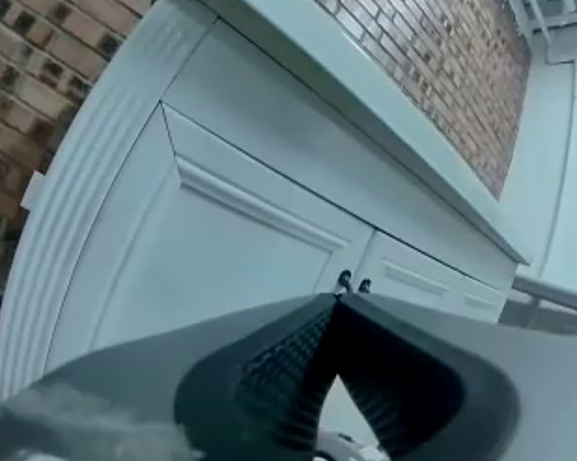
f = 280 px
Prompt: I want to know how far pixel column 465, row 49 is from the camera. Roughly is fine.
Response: 101cm.

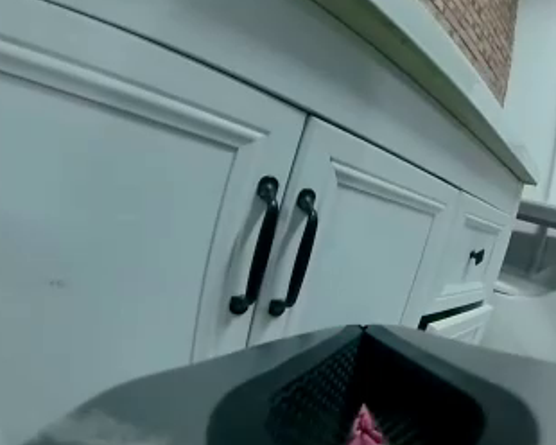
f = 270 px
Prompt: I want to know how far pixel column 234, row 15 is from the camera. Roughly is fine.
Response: 17cm.

